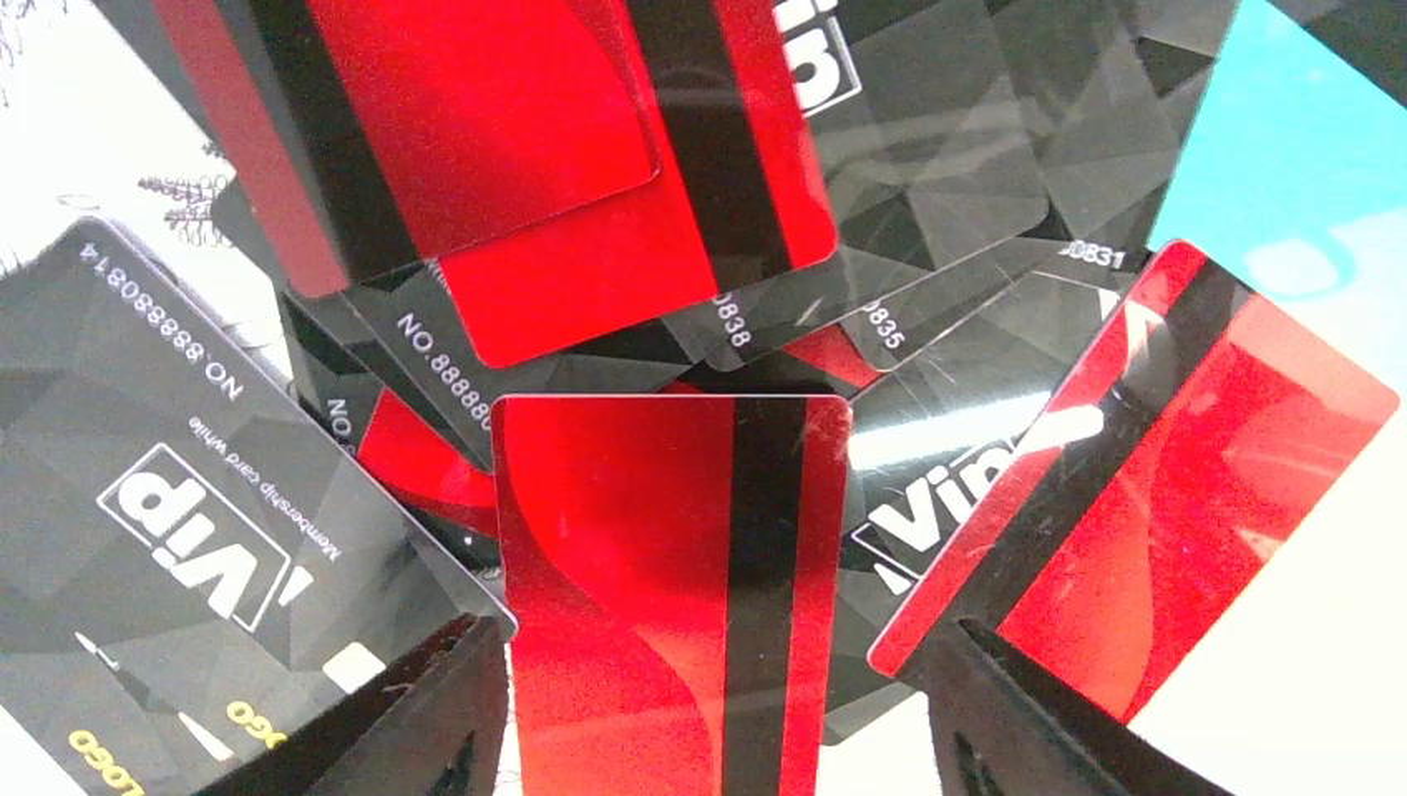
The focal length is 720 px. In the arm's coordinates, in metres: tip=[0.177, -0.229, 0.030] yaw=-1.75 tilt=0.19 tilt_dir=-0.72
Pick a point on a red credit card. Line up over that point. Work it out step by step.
Red credit card: pixel (671, 493)
Going straight down, the gripper lands at: (706, 569)
Error right in the picture ≈ -0.006 m
Error up in the picture ≈ 0.014 m
Picture right, in the arm's axes = (cos(yaw), sin(yaw)) = (cos(-1.75), sin(-1.75)) = (-0.178, -0.984)
Picture up, in the arm's axes = (-sin(yaw), cos(yaw)) = (0.984, -0.178)
Move = error right · picture right + error up · picture up = -0.006 · (-0.178, -0.984) + 0.014 · (0.984, -0.178) = (0.015, 0.003) m
New position = tip + move = (0.177, -0.229) + (0.015, 0.003) = (0.192, -0.226) m
Distance to move = √(0.015² + 0.003²) = 0.015 m
Already lined up (within 0.02 m)? 0.015 < 0.02, so yes
